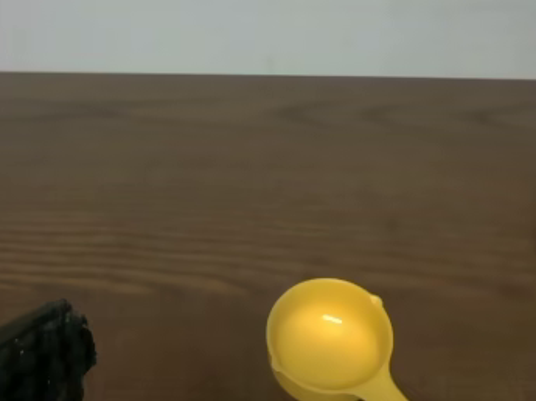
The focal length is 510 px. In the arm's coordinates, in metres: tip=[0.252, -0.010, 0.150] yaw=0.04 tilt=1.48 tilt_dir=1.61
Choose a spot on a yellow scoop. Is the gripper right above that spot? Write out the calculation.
Yellow scoop: pixel (331, 338)
Going straight down, the gripper lands: below the picture
Error right in the picture ~ 0.002 m
Error up in the picture ~ 0.123 m
Picture right, in the arm's axes = (cos(yaw), sin(yaw)) = (cos(0.04), sin(0.04)) = (0.999, 0.040)
Picture up, in the arm's axes = (-sin(yaw), cos(yaw)) = (-0.040, 0.999)
Move = error right * picture right + error up * picture up = 0.002 * (0.999, 0.040) + 0.123 * (-0.040, 0.999) = (-0.003, 0.123) m
New position = tip + move = (0.252, -0.010) + (-0.003, 0.123) = (0.249, 0.113) m
Distance to move = sqrt((-0.003)**2 + 0.123**2) = 0.123 m
Lined up (within 0.02 m)? 0.123 >= 0.02, so no
